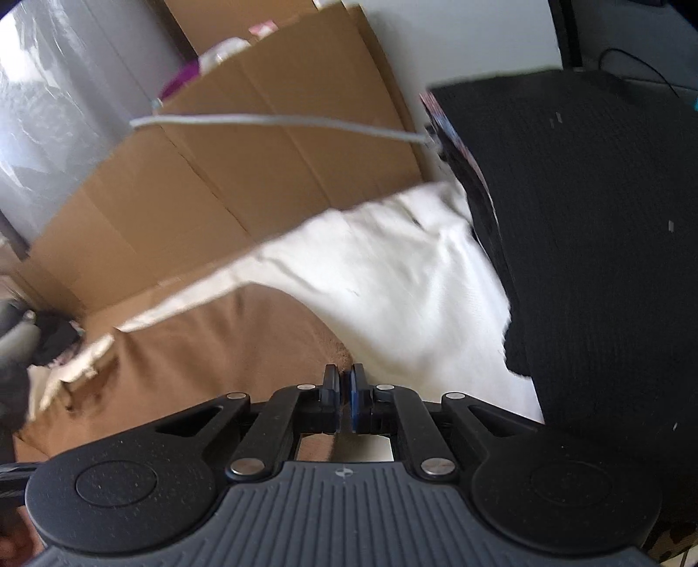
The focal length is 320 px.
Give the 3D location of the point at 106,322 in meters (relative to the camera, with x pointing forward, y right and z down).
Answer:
(0.517, -0.480, 0.048)

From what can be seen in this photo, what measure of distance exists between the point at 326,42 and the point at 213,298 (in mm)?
272

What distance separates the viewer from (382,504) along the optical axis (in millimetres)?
48

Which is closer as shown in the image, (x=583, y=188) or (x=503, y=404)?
(x=583, y=188)

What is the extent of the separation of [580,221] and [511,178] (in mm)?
34

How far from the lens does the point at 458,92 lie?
0.424ft

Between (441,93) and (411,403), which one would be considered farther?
(441,93)

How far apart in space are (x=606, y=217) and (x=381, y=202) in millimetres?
236

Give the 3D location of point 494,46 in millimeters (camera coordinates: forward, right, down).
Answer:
(222, 142, -246)

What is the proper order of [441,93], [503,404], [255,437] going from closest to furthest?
[255,437] < [441,93] < [503,404]

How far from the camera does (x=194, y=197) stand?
36.0 cm

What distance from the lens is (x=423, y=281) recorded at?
235mm

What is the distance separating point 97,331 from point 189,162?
1.447ft

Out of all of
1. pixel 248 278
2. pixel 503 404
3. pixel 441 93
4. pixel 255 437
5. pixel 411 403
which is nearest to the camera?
pixel 255 437

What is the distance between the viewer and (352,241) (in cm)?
27.6

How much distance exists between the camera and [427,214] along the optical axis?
272 mm

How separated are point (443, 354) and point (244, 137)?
27.9 centimetres

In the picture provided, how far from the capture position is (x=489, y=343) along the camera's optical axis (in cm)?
18.2

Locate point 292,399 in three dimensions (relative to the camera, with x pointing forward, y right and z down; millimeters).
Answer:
(87, -15, 28)

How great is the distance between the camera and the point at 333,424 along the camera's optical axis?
9.2 centimetres

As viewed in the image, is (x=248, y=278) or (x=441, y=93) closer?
(x=441, y=93)

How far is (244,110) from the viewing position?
26.5 cm

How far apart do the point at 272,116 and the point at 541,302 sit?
265 millimetres
